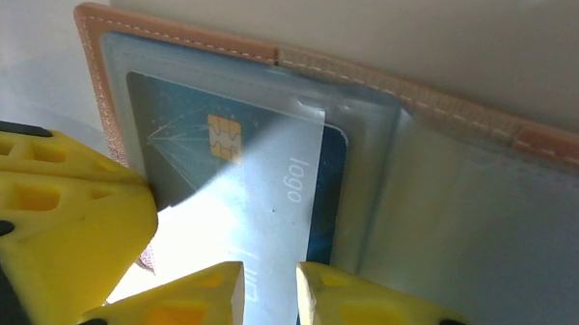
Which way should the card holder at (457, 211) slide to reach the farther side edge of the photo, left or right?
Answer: left
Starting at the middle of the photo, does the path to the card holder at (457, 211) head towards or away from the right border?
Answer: towards
